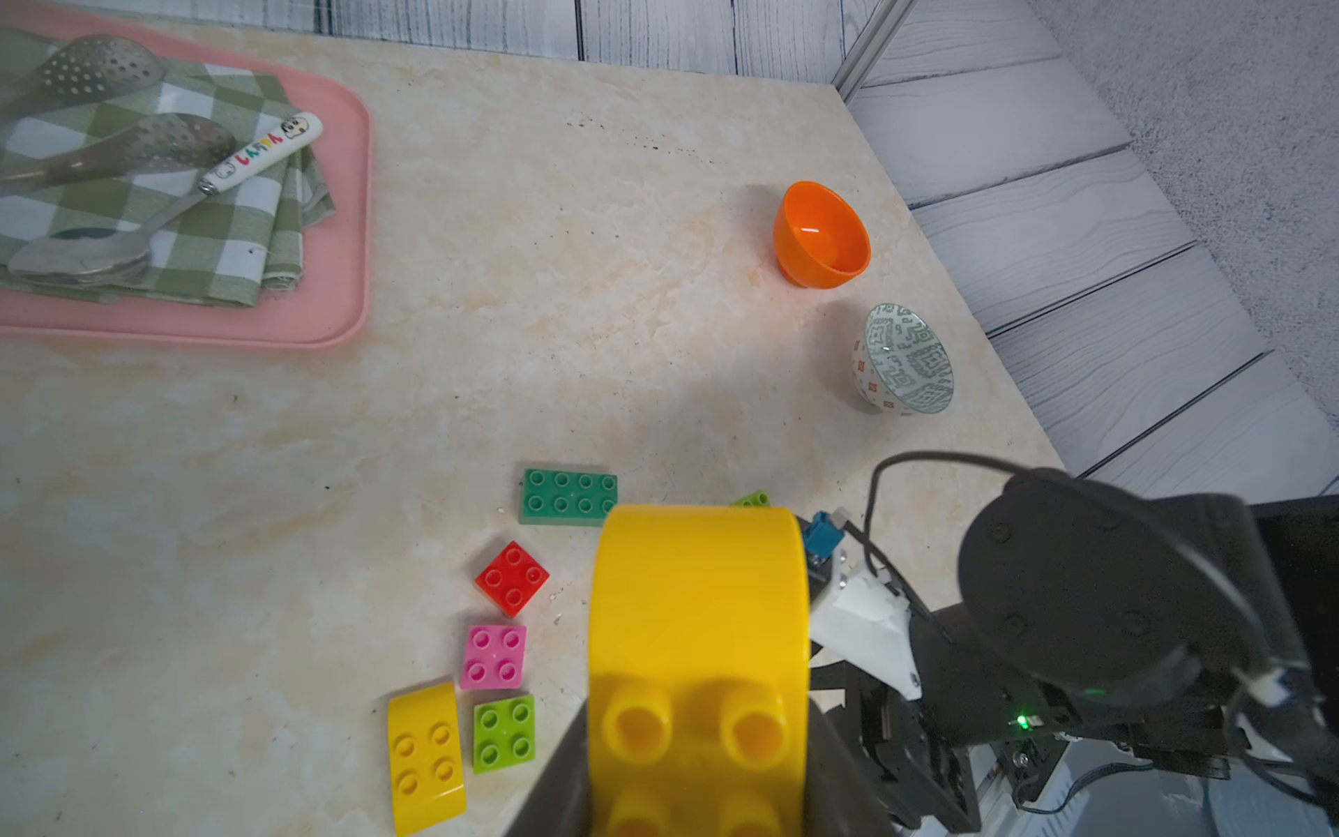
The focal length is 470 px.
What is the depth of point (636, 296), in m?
0.410
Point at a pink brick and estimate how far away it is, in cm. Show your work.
Pixel: (495, 646)
Endpoints: (464, 657), (523, 658)
Span in the image = √((523 − 464)² + (658 − 657)²) = 59 px
Real span ≈ 3.2 cm
Distance from the camera = focal length × real span ÷ span in the image = 470 × 3.2 ÷ 59 = 25.5 cm
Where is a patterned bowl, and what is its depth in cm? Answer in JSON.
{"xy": [899, 358], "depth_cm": 50.7}
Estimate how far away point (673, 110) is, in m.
0.515
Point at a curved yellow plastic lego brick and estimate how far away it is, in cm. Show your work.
Pixel: (699, 600)
Endpoints: (590, 670), (807, 673)
Span in the image = √((807 − 590)² + (673 − 670)²) = 217 px
Real span ≈ 3.2 cm
Distance from the camera = focal length × real span ÷ span in the image = 470 × 3.2 ÷ 217 = 6.9 cm
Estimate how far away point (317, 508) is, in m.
0.267
